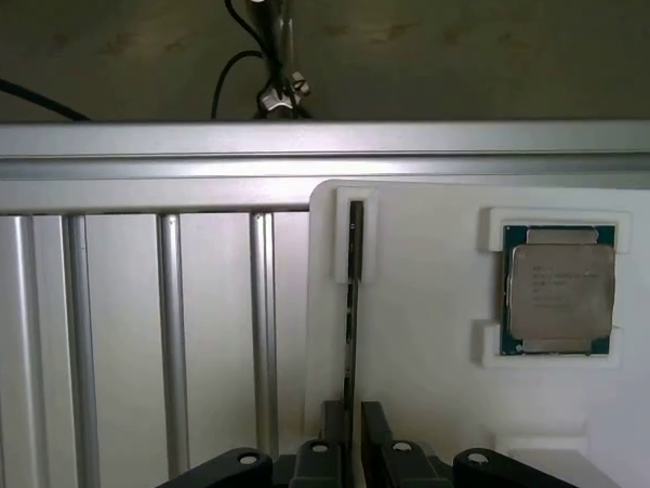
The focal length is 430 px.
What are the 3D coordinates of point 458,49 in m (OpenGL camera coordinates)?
(0.323, 0.473, -1.043)

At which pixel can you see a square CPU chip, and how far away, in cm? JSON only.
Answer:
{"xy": [559, 289], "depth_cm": 16.5}

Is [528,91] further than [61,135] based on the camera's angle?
Yes

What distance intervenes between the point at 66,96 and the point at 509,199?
1.13 meters

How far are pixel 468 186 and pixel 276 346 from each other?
0.349 ft

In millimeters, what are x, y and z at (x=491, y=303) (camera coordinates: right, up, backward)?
(69, -25, -175)

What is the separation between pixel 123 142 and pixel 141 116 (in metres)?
0.94

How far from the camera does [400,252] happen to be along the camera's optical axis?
0.17m

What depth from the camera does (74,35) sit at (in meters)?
1.01

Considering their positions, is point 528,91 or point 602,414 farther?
point 528,91

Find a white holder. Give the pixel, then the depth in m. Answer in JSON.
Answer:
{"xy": [430, 370], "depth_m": 0.176}

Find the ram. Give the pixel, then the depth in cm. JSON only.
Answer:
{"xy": [352, 315], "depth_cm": 16.8}

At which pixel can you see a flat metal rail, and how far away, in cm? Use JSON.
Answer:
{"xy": [301, 153], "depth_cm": 18.2}

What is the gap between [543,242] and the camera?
0.17m

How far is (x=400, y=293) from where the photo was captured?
175mm

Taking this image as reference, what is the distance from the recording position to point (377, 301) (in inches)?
6.87

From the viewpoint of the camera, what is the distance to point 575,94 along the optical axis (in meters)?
1.05

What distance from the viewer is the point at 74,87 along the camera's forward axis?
1004mm

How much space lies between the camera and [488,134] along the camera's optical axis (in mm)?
185

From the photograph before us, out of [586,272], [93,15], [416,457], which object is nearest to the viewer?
[416,457]

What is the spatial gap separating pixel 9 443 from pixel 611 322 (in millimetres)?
258
